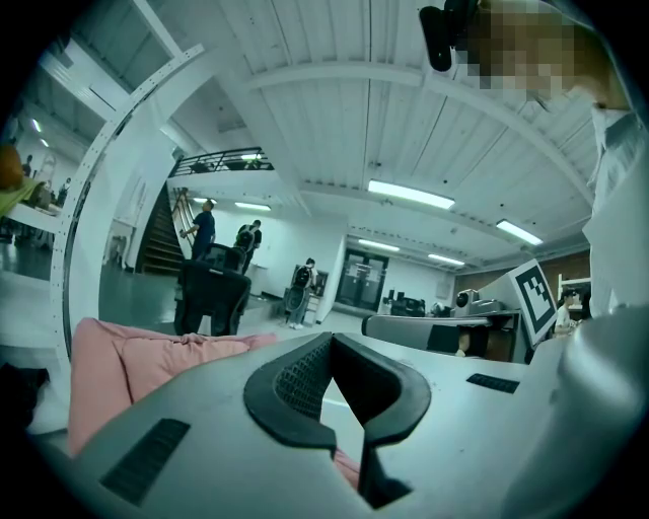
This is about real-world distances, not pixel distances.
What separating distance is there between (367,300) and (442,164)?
3834mm

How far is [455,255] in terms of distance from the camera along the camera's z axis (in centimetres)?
394.1

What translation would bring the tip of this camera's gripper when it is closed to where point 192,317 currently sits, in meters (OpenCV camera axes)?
(-1.053, 0.395, 0.792)

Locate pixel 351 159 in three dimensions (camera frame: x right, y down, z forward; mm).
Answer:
(341, -1528, 2104)

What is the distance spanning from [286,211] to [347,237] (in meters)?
1.974

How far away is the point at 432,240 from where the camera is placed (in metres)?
3.921

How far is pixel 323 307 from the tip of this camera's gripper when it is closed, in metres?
3.751

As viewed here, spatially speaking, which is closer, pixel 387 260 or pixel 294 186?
pixel 294 186

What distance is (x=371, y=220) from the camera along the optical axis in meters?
3.897

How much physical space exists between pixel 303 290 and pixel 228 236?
9.808ft

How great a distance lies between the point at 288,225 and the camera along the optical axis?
13.752 feet

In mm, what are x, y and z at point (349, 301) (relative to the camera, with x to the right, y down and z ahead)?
(615, 1292, 4554)

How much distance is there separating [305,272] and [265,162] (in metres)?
2.985

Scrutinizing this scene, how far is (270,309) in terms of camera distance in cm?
313.6

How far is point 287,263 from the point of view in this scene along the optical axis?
13.031 feet

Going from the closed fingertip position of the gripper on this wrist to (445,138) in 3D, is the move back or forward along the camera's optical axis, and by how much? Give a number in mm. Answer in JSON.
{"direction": "forward", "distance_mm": 1133}

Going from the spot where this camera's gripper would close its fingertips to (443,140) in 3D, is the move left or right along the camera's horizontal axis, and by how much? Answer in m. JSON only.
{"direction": "right", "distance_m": 1.339}

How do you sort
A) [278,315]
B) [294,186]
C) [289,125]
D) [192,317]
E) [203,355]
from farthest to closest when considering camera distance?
[278,315]
[294,186]
[289,125]
[192,317]
[203,355]

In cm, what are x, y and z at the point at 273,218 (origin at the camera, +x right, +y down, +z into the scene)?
(-163.8, -120.0, 428.9)

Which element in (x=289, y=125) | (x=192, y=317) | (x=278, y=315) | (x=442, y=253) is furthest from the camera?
(x=442, y=253)

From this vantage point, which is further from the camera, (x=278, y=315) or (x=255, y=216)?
(x=255, y=216)

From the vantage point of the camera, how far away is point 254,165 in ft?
11.249

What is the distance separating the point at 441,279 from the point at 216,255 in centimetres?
556.2

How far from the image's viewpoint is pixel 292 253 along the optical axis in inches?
157.93

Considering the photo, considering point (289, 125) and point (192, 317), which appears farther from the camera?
point (289, 125)

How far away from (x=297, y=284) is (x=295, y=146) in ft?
7.869

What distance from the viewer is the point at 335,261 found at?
3.862m
